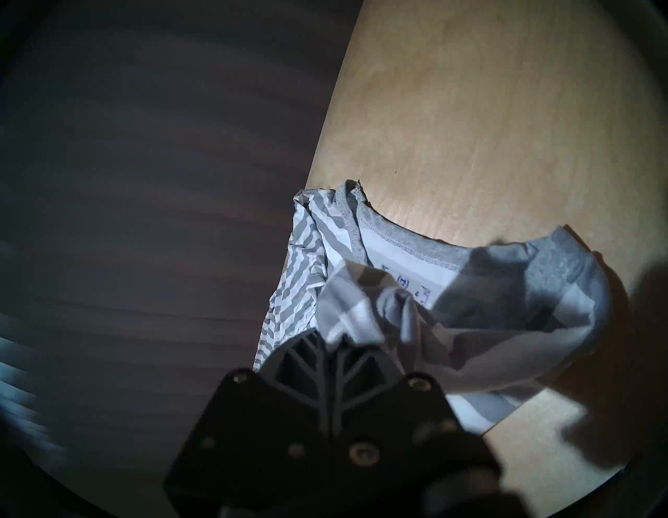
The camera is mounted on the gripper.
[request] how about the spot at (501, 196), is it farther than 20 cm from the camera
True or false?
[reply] False
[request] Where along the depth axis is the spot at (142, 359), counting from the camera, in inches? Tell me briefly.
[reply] Looking through the camera, the spot at (142, 359) is about 42.1 in away.
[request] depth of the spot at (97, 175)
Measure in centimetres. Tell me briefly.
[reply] The depth of the spot at (97, 175) is 68.7 cm.
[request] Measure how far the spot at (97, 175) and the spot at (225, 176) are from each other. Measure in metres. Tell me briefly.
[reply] The Euclidean distance from the spot at (97, 175) to the spot at (225, 176) measures 0.417 m.
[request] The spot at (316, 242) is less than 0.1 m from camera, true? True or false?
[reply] False
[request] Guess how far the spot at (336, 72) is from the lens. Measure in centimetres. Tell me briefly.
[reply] The distance between the lens and the spot at (336, 72) is 78.0 cm.
